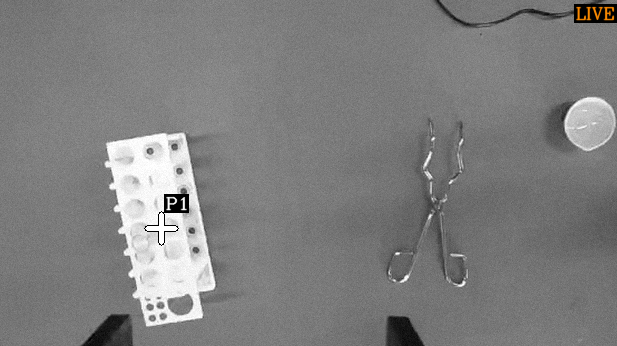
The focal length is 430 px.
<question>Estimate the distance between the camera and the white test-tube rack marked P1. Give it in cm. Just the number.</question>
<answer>49.7</answer>
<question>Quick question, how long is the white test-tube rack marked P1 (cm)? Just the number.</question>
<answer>22.1</answer>
